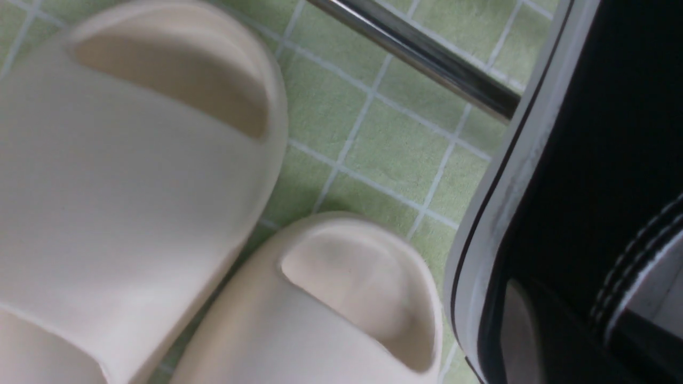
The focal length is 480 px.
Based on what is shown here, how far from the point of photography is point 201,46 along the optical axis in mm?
214

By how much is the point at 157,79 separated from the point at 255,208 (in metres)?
0.072

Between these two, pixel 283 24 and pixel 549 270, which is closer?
pixel 549 270

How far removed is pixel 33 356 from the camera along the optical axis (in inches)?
8.50

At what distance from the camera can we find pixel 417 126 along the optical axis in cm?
24.8

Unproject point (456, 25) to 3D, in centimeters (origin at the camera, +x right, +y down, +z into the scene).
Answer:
(5.9, -8.8, 25.1)

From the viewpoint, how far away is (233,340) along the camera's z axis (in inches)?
7.08

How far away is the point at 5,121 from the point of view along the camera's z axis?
0.522 feet

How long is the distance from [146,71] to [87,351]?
4.65 inches

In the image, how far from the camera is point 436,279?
25.0 centimetres

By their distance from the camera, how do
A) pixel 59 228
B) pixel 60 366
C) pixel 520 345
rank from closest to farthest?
pixel 520 345
pixel 59 228
pixel 60 366

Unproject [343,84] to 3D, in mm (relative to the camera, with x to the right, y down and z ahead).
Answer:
(1, -56, 242)

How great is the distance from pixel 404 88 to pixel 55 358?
20.7 cm

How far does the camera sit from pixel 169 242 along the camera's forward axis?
0.164 m

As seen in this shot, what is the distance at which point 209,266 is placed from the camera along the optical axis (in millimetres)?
180

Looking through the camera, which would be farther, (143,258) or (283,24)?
(283,24)

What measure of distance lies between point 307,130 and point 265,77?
37mm
